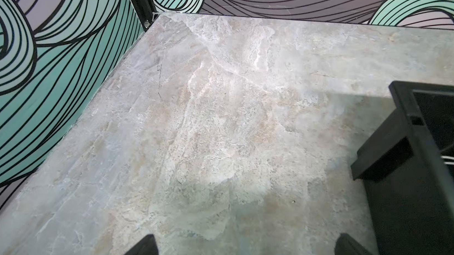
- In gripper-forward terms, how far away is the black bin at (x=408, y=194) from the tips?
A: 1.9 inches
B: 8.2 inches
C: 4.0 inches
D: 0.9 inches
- D: 0.9 inches
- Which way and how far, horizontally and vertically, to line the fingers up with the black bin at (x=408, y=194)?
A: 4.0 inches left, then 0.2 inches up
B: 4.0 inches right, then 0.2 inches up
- B: 4.0 inches right, then 0.2 inches up
